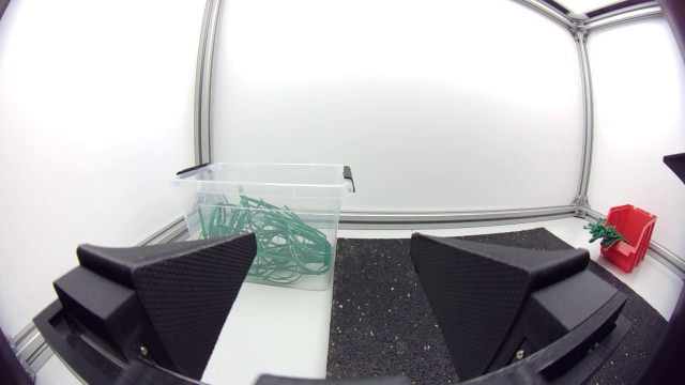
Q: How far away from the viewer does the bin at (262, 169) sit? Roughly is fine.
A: 48 cm.
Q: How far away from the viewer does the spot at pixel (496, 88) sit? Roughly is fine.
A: 56 cm.
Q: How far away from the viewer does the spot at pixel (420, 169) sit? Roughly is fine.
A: 62 cm.
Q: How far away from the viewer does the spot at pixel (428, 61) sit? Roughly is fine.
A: 56 cm.
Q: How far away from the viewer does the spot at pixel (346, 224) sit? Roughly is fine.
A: 61 cm.
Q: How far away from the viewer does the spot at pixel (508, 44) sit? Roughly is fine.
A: 53 cm.
